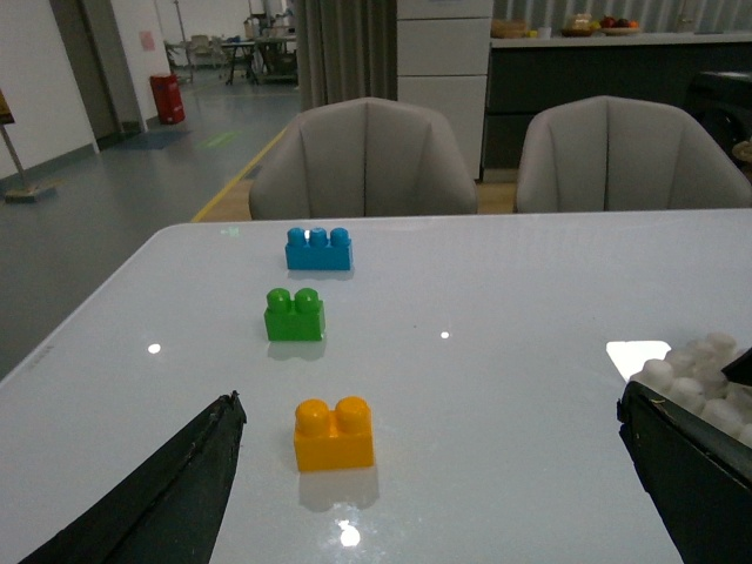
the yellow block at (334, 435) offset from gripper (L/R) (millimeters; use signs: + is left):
+41
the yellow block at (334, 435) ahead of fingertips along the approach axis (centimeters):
18.8
